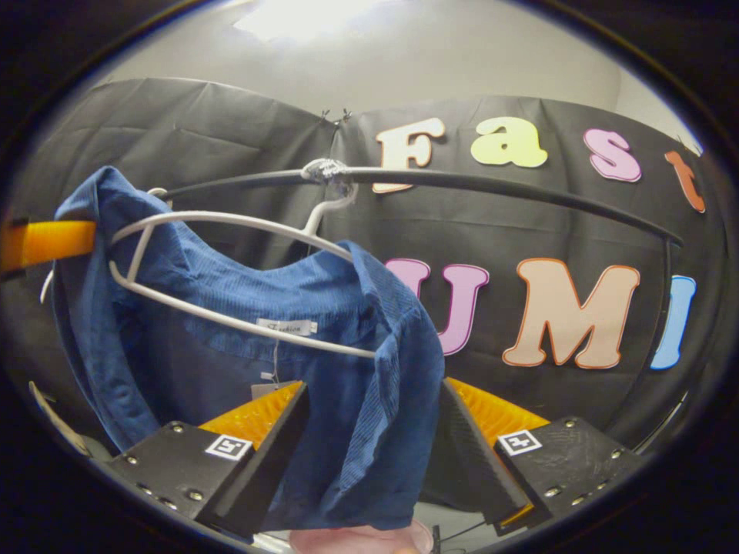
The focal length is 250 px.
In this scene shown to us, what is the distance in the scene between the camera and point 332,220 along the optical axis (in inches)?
33.74

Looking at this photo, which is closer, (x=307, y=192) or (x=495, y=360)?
(x=495, y=360)

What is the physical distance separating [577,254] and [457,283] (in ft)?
1.078

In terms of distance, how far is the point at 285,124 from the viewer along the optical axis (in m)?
0.809

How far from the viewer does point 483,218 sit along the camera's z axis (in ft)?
1.868

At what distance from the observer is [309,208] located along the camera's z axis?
0.850 m

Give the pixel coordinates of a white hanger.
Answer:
[238,322]

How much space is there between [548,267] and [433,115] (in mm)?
773

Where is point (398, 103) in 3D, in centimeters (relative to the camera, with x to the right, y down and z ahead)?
(13.9, -97.7, 91.5)

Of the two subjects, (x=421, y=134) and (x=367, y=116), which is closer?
(x=421, y=134)

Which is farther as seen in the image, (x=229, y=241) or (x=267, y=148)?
(x=267, y=148)

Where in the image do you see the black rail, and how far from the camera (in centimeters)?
(494, 187), 18.5 centimeters

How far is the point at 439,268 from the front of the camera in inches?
24.16

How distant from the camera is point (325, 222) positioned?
2.865 feet

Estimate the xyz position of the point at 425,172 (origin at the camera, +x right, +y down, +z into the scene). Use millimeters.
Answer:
(49, -104, 193)

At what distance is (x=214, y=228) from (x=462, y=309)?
73.5 centimetres

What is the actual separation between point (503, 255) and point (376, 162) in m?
0.593

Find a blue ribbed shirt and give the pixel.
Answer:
[308, 308]

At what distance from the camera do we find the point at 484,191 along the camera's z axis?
0.626 feet

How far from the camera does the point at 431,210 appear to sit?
65.6 centimetres
